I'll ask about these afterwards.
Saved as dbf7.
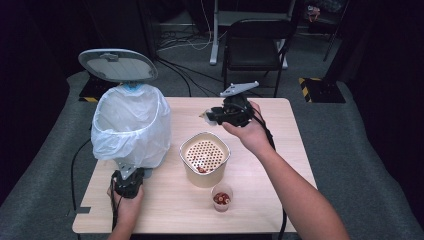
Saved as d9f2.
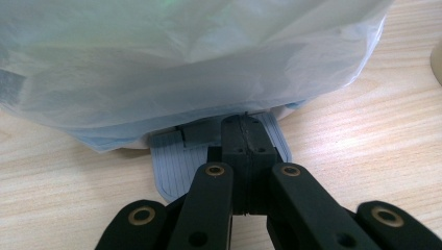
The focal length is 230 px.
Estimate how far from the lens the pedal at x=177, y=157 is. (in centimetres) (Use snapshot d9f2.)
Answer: 10.2 cm
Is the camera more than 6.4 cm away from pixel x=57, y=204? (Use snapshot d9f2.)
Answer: yes
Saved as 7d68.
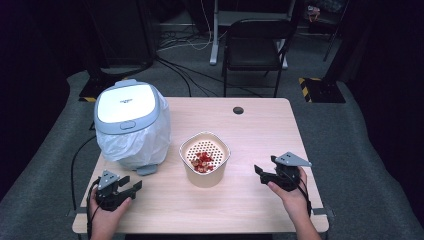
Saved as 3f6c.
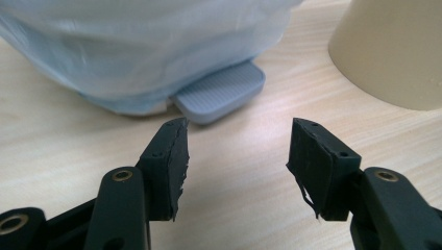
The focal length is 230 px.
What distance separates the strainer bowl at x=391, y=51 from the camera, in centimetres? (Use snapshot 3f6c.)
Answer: 18.9 cm
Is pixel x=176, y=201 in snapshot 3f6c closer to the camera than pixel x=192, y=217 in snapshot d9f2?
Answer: no
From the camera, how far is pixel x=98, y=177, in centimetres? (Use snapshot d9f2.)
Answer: 11.9 cm
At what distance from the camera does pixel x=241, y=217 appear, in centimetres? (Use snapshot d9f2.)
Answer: 10.5 cm
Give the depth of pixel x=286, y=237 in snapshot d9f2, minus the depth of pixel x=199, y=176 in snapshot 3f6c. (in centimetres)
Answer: -8.7 cm
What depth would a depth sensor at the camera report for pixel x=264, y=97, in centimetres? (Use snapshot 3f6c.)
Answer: 20.0 cm
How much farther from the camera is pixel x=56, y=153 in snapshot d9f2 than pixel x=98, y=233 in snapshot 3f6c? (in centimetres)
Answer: 7.7 cm
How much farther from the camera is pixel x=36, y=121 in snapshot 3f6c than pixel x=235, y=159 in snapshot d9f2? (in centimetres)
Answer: 8.0 cm
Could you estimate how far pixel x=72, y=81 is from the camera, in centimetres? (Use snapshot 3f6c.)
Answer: 12.2 cm
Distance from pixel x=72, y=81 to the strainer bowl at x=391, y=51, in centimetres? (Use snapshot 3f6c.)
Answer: 23.7 cm
